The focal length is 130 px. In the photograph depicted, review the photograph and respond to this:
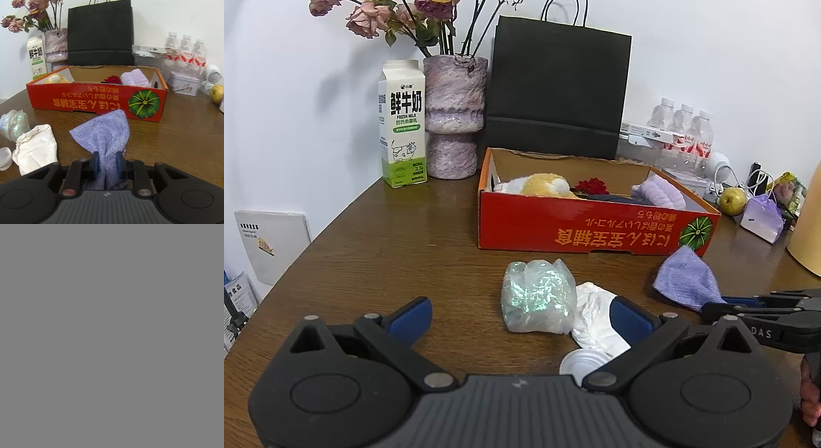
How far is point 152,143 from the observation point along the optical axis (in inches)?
7.74

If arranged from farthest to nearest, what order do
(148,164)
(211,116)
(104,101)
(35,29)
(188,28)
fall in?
1. (35,29)
2. (188,28)
3. (211,116)
4. (104,101)
5. (148,164)

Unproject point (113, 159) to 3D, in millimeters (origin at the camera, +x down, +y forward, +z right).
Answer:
(51, 134, 2)

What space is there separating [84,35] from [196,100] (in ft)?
1.496

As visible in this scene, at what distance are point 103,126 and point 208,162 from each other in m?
0.182

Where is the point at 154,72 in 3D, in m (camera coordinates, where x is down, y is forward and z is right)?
(-0.134, 0.404, 0.142)

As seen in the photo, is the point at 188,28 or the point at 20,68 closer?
the point at 188,28

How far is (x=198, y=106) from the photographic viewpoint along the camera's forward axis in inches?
12.80

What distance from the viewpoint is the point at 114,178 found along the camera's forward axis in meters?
0.112

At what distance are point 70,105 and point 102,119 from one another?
0.372ft

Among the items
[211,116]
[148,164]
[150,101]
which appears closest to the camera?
[148,164]

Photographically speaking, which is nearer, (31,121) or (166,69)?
(31,121)

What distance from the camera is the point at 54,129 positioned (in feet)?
0.754

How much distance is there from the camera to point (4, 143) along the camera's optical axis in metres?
0.187

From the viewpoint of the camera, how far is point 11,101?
37.7 centimetres

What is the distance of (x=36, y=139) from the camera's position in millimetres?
185

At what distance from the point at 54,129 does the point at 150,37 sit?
50.2cm

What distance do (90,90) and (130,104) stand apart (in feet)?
0.262

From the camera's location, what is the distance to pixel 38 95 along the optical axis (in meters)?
0.278

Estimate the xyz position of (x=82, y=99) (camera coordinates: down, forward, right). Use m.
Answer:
(-0.027, 0.257, -0.060)

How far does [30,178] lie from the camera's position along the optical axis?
61 millimetres

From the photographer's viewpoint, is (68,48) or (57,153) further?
(68,48)

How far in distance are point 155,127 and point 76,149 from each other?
14.8 cm
